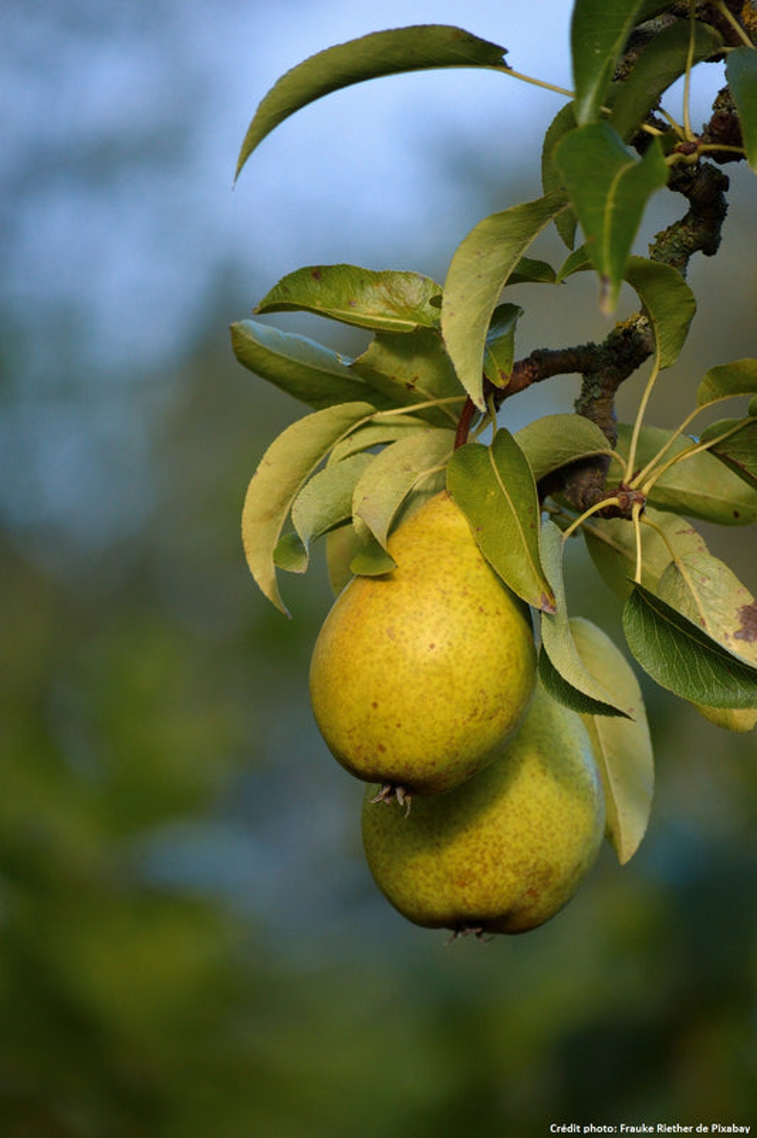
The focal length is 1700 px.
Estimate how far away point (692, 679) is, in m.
0.51
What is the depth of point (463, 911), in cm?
58.5
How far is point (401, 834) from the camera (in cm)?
59.2
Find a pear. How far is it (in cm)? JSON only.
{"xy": [423, 659], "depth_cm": 51.5}
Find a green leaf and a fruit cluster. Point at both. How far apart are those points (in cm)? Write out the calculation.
Green leaf: pixel (367, 67), depth: about 51.1 cm
Fruit cluster: pixel (455, 739), depth: about 51.4 cm
Gap across the image: about 20.4 cm
Depth gap = 51.4 - 51.1 = 0.3 cm
Distance = sqrt(gap across the image^2 + depth gap^2) = sqrt(20.4^2 + 0.3^2) = 20.4 cm
